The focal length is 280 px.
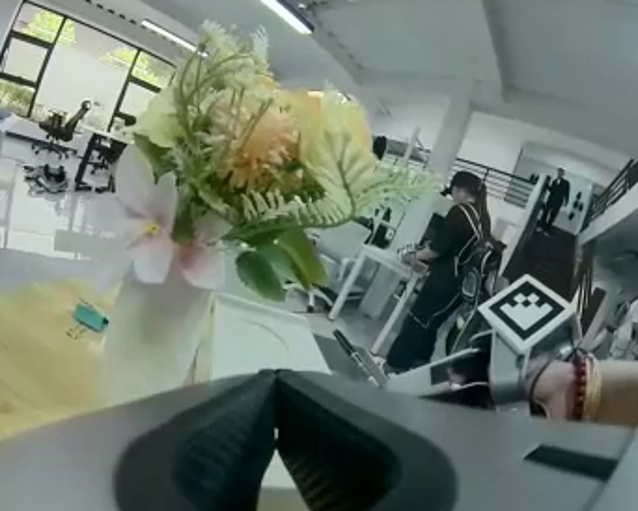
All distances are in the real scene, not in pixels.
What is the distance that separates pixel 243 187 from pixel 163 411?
10.0 cm

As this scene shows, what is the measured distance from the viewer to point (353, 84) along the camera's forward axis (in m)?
3.671

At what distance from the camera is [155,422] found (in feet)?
0.221

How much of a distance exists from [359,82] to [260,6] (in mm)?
1667

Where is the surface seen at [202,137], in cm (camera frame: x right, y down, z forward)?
(-5.5, -5.7, 12.0)

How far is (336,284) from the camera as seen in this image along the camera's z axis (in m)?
2.722

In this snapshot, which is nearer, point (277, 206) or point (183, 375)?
point (277, 206)

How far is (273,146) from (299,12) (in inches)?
121.85

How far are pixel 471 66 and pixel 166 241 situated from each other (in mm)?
3495

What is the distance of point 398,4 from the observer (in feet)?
6.534

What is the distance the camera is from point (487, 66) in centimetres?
214.0

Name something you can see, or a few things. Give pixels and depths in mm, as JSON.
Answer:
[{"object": "white vase", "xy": [153, 331], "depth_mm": 174}, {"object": "small teal clip", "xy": [86, 317], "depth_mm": 271}]

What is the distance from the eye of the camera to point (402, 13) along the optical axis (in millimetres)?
2106

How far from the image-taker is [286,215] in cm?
13.1

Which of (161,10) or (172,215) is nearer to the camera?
(172,215)

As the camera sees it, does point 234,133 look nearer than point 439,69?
Yes

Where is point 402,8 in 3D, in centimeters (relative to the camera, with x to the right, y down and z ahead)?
(84.8, -219.2, 201.9)

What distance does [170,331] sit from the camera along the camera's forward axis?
0.180 meters
